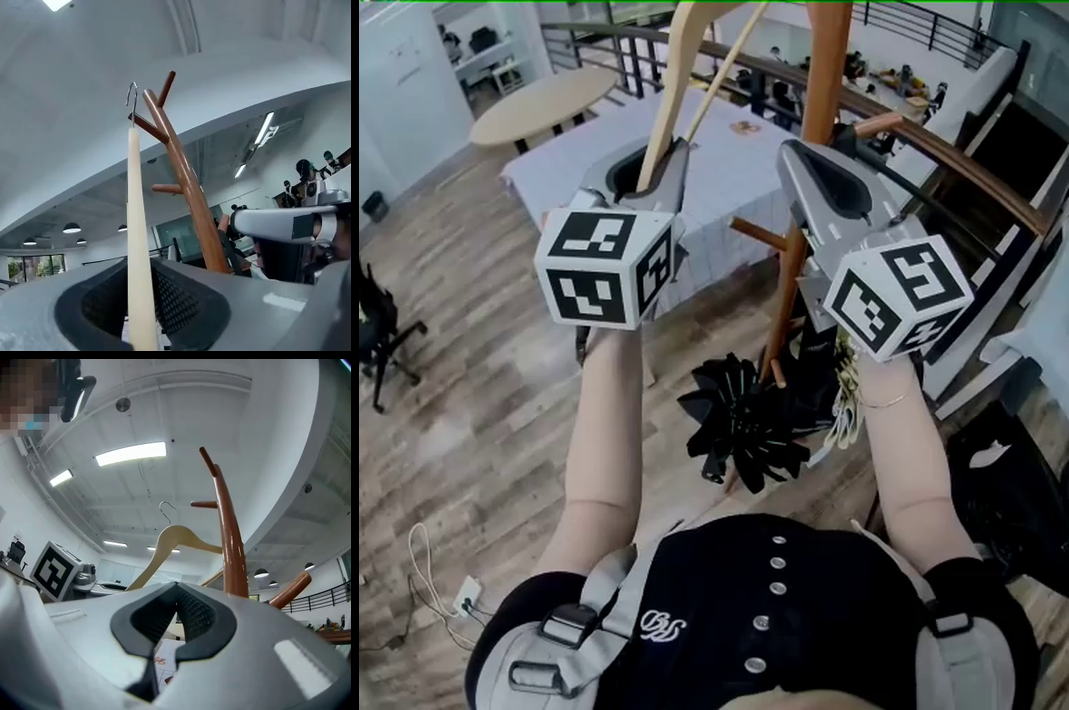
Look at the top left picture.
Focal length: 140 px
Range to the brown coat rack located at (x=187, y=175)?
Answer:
Estimated at 23.5 centimetres.
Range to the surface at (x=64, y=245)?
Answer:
Estimated at 418.9 centimetres.
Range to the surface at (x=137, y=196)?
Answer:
Estimated at 10.7 centimetres.
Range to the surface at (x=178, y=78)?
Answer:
Estimated at 158.0 centimetres.
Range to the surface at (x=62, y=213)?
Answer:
Estimated at 369.6 centimetres.
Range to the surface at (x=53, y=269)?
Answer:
Estimated at 351.1 centimetres.
